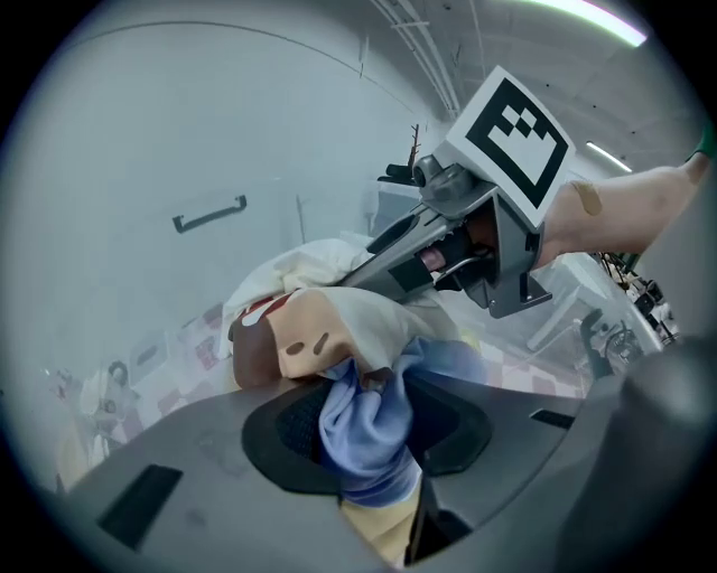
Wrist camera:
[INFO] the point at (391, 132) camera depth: 1800 mm
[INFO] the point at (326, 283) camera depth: 123 mm
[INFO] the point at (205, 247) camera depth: 313 mm
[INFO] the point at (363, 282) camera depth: 114 mm
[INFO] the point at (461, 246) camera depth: 99 mm
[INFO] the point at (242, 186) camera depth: 316 mm
